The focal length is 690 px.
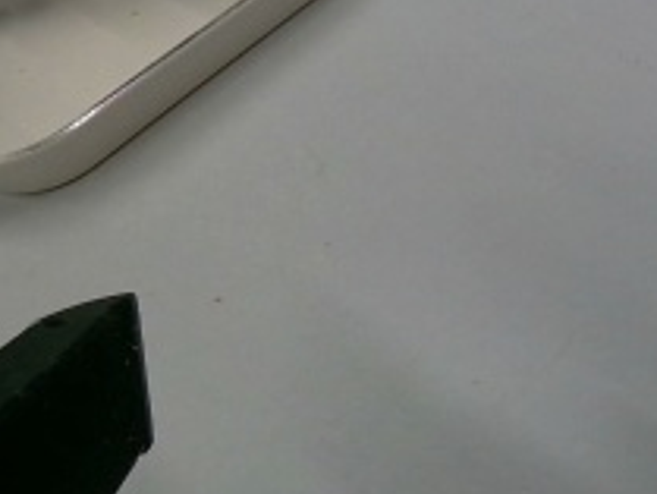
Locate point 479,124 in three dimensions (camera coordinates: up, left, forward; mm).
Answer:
(32, -39, 175)

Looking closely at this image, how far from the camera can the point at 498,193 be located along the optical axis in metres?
0.160

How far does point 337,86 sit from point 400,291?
0.241 ft

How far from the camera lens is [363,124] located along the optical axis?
0.604ft

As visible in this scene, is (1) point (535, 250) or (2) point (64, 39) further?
(2) point (64, 39)

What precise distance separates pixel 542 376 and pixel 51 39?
19.2 centimetres

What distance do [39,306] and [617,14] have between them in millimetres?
173

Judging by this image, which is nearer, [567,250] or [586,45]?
[567,250]

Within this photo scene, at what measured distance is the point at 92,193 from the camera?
19.0 centimetres

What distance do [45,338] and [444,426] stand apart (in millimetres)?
76

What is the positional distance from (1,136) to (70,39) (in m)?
0.044

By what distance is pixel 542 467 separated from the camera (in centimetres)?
11.9

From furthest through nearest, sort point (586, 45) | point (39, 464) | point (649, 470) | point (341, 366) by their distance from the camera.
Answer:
point (586, 45)
point (341, 366)
point (649, 470)
point (39, 464)

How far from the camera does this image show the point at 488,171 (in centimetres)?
16.4

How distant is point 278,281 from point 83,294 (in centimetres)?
4.8

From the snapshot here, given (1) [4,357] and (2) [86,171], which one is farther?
(2) [86,171]

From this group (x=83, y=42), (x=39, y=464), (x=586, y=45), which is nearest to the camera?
(x=39, y=464)

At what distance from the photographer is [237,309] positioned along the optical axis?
0.156m

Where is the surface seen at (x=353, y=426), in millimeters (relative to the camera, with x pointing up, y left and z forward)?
(-35, -5, 132)

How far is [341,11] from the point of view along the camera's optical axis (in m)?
0.218

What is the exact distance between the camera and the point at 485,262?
0.148m

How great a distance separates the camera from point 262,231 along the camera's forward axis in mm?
169

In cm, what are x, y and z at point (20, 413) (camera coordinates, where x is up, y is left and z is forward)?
(-1.6, 2.9, 6.9)
